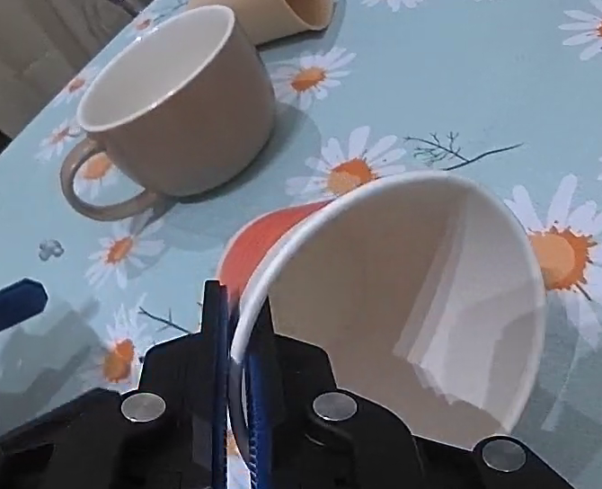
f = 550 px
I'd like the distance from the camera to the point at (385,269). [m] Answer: 0.141 m
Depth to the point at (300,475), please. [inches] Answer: 2.9 in
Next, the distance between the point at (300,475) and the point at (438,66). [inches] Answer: 9.6 in
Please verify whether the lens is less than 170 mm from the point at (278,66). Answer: no
